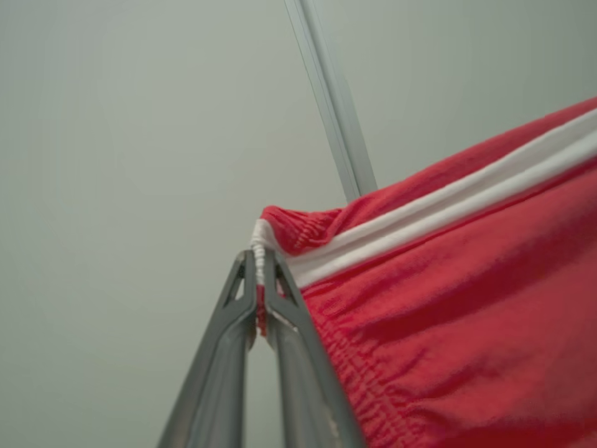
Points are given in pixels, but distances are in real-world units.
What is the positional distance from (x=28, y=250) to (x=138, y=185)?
13.7 centimetres

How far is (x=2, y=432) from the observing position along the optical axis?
0.31m

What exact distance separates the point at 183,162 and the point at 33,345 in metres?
0.27

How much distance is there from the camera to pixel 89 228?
1.049 ft

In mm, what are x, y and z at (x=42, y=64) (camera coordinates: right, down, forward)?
(-277, -174, 293)

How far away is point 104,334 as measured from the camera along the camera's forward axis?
33.9cm

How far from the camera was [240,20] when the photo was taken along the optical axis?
1.165 ft

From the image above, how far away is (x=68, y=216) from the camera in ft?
1.02

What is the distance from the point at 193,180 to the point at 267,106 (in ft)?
0.43

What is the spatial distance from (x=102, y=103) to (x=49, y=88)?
0.06m

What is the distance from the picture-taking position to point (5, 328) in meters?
0.30

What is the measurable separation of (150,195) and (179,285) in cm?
11.3

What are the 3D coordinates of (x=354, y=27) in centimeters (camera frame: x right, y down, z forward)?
(8.2, -29.0, 45.2)

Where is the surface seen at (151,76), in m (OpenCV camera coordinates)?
(-0.167, -0.168, 0.327)

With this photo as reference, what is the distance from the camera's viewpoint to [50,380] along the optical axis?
12.70 inches

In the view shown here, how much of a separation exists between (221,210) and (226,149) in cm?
7.4

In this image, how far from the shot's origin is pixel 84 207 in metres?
0.32

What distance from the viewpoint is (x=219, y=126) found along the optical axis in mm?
356
